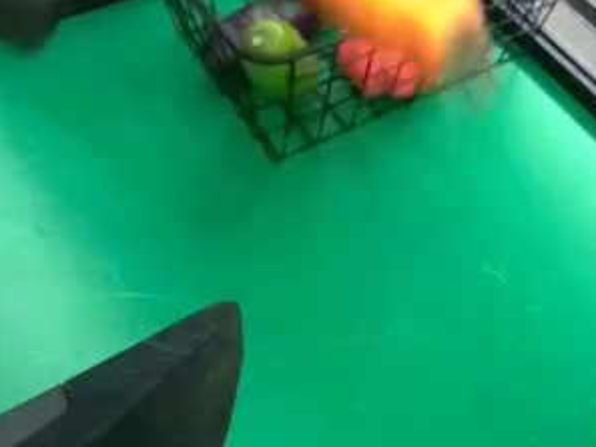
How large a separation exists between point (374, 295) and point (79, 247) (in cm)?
18.8

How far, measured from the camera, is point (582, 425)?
0.355 meters

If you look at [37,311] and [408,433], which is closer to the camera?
[408,433]

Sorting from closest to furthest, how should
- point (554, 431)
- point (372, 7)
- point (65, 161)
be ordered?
point (372, 7) < point (554, 431) < point (65, 161)

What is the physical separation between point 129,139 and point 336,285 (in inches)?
7.46

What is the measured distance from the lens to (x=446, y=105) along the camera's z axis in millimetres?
504

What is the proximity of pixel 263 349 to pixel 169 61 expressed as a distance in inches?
10.26

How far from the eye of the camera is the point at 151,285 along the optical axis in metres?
0.421

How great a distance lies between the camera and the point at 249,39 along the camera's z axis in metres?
0.362

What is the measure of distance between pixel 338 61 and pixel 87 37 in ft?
0.681

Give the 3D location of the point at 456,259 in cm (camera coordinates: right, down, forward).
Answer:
(10.6, 2.4, 42.2)

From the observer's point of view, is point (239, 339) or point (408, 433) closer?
point (239, 339)

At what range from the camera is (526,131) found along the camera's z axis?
19.15 inches

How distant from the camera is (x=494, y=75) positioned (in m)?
0.522

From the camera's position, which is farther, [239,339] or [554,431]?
[554,431]

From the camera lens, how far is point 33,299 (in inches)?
16.49

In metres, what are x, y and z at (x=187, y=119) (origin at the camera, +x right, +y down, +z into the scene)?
(-0.078, -0.077, 0.500)

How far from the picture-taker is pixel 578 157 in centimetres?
47.0

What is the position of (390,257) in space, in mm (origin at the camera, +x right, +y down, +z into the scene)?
(62, 22, 425)

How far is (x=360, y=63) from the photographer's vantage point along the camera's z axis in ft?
1.551

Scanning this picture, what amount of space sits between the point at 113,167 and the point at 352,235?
6.78 inches

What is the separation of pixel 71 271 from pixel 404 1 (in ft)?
0.924

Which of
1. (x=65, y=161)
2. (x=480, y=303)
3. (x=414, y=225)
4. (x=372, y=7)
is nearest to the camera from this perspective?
(x=372, y=7)
